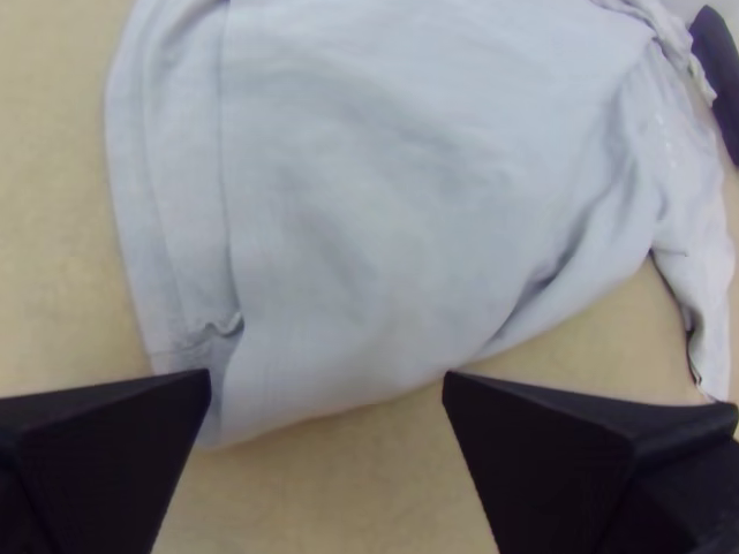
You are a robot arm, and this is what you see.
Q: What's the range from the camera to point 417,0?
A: approximately 21.2 cm
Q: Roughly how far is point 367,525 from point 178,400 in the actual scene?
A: approximately 11.3 cm
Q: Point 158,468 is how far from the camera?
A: approximately 7.2 cm
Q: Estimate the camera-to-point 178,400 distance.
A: approximately 8.3 cm
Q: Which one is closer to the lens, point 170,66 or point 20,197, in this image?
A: point 20,197
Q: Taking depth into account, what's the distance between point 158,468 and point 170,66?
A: approximately 16.9 cm
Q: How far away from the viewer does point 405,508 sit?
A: approximately 15.7 cm
